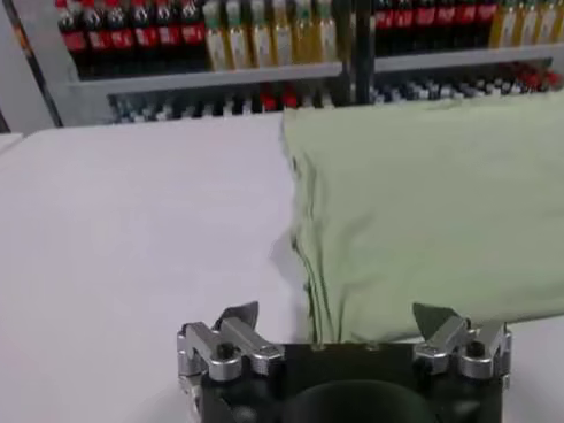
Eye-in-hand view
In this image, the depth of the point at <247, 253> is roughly 12.8in.
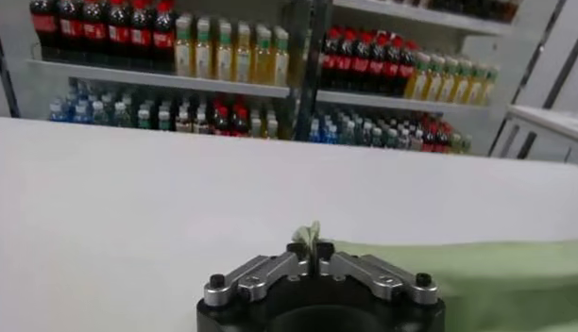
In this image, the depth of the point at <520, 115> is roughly 49.5in.
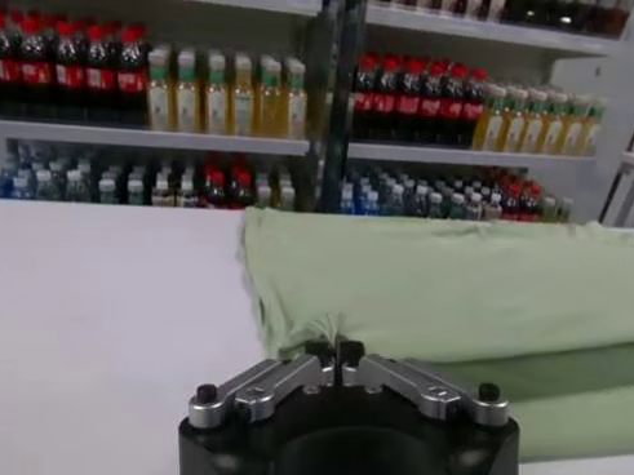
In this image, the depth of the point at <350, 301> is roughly 13.7in.
